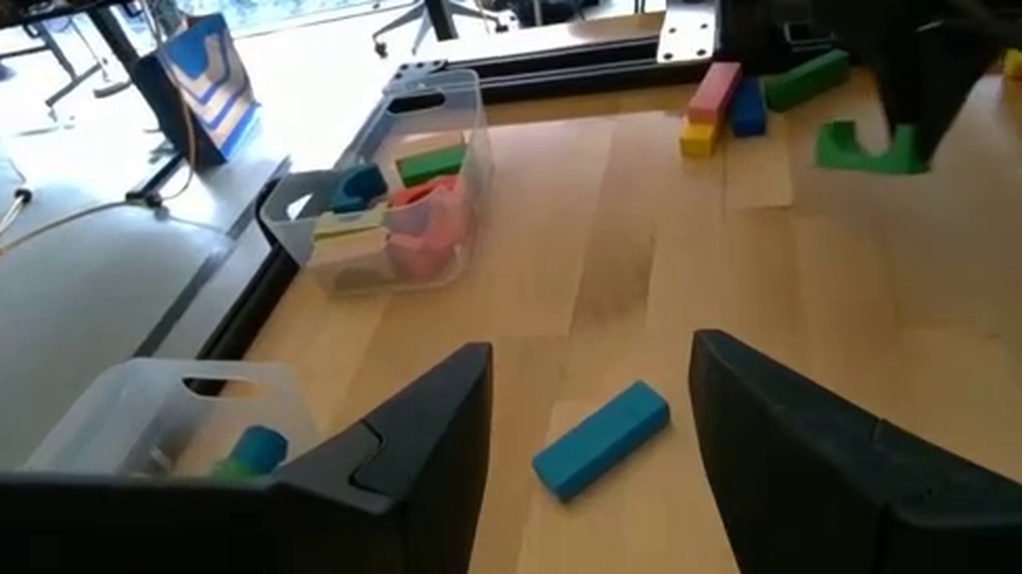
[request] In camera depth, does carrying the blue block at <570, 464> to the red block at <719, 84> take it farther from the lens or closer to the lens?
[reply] farther
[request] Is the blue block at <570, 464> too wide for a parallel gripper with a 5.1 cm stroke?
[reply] no
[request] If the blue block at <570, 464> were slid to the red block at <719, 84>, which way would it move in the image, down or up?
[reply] up
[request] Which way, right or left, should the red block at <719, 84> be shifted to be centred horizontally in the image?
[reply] left
